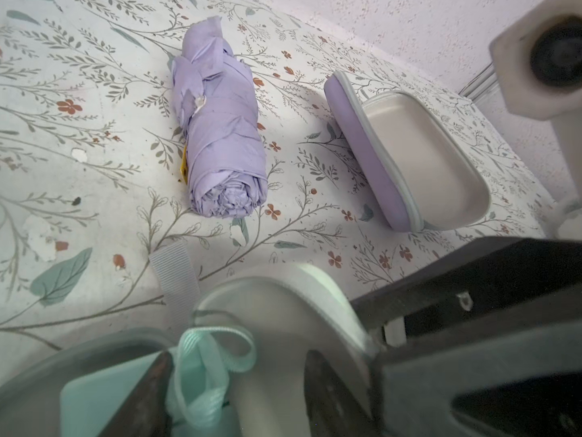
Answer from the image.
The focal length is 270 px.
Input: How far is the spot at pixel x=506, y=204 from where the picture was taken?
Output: Close to 0.460 m.
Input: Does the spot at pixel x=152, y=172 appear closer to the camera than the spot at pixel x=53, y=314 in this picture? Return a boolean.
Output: false
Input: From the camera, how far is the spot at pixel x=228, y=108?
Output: Somewhere near 0.173 m.
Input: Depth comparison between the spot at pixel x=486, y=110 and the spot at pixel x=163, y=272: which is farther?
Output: The spot at pixel x=486, y=110.
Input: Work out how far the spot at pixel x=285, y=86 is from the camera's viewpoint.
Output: It's roughly 0.322 m from the lens.
